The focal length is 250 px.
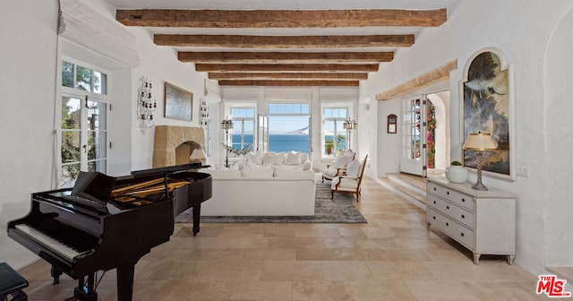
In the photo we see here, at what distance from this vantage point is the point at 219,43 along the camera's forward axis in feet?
16.9

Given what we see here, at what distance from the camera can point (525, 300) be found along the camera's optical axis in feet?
7.18

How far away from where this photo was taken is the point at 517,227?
9.07 ft

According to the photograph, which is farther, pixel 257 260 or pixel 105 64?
pixel 105 64

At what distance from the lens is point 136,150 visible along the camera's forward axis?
178 inches

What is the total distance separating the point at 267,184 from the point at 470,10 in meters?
3.99

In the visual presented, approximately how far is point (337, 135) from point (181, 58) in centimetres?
638

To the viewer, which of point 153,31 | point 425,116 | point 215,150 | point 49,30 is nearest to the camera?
point 49,30

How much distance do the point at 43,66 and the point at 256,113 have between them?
695 centimetres

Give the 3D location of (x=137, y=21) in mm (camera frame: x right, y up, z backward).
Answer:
(-2434, 2113, -4035)

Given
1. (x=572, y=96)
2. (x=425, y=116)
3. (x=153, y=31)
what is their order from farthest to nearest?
1. (x=425, y=116)
2. (x=153, y=31)
3. (x=572, y=96)

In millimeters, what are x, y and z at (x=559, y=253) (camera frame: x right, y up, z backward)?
(2743, -1032, -2486)

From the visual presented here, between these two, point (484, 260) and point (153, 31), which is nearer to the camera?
point (484, 260)

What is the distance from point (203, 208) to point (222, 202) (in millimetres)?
349

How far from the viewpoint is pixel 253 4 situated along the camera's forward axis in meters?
3.86

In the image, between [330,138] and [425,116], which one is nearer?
[425,116]

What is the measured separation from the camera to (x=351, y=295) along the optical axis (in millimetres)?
2273

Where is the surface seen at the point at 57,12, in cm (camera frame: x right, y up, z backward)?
(-278, 168, -301)

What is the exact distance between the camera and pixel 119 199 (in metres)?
2.48

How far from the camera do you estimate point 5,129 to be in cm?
252

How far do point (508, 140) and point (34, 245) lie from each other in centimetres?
468

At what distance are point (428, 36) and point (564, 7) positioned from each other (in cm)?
244

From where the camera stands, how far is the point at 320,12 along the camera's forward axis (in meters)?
3.99
